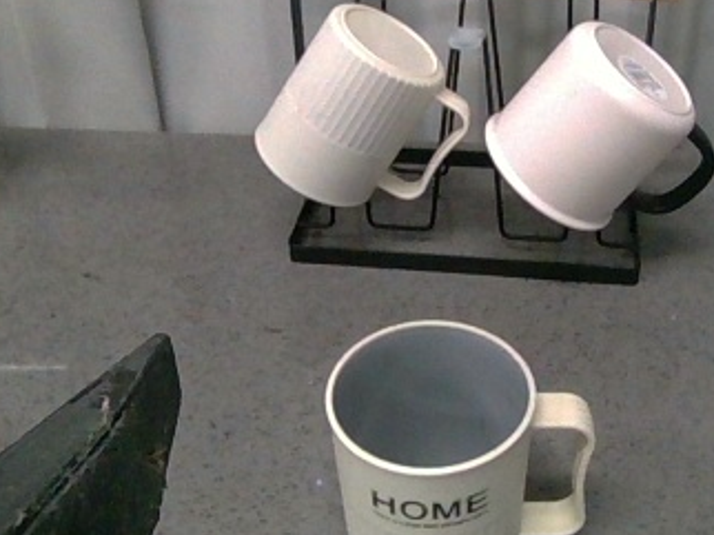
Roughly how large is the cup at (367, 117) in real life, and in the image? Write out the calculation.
Physical size ≈ 11.5 cm
Edges: (313, 199), (420, 38)
Size in pixels = √((420 - 313)² + (199 - 38)²) = 193 px
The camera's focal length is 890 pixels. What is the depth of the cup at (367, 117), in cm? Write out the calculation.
Distance from the camera = focal length · physical size / size in pixels = 890 · 11.5 / 193 = 53.0 cm
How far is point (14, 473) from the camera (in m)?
0.074
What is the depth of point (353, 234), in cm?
59.1
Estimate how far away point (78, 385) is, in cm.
48.0
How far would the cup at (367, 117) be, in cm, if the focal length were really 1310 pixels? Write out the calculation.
Distance from the camera = focal length · physical size / size in pixels = 1310 · 11.5 / 193 = 78.1 cm
